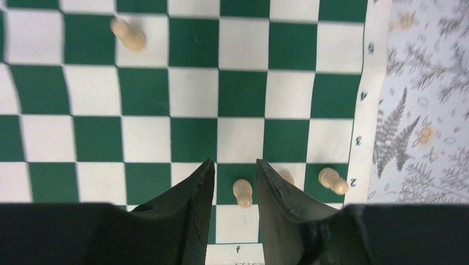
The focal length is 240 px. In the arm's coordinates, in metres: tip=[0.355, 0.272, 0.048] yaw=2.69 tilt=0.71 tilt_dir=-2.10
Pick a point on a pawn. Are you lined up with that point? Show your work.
Pawn: at (241, 186)
Where the gripper would land if lowered vertically: (232, 148)
Offset right in the picture ≈ 0.007 m
Offset up in the picture ≈ -0.029 m
Picture right, in the arm's axes = (cos(yaw), sin(yaw)) = (cos(2.69), sin(2.69)) = (-0.900, 0.436)
Picture up, in the arm's axes = (-sin(yaw), cos(yaw)) = (-0.436, -0.900)
Move = offset right × picture right + offset up × picture up = 0.007 × (-0.900, 0.436) + (-0.029) × (-0.436, -0.900) = (0.006, 0.029) m
Goal = tip + move = (0.355, 0.272) + (0.006, 0.029) = (0.361, 0.301) m
Distance to move = √(0.006² + 0.029²) = 0.030 m
Lined up (within 0.02 m)? 0.030 ≥ 0.02, so no
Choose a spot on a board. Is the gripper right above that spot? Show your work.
Board: at (249, 85)
Where the gripper would land if lowered vertically: (232, 148)
Offset right in the picture ≈ 0.014 m
Offset up in the picture ≈ 0.050 m
Picture right, in the arm's axes = (cos(yaw), sin(yaw)) = (cos(2.69), sin(2.69)) = (-0.900, 0.436)
Picture up, in the arm's axes = (-sin(yaw), cos(yaw)) = (-0.436, -0.900)
Move = offset right × picture right + offset up × picture up = 0.014 × (-0.900, 0.436) + 0.050 × (-0.436, -0.900) = (-0.034, -0.039) m
Goal = tip + move = (0.355, 0.272) + (-0.034, -0.039) = (0.321, 0.233) m
Distance to move = √((-0.034)² + (-0.039)²) = 0.052 m
Lined up (within 0.02 m)? 0.052 ≥ 0.02, so no
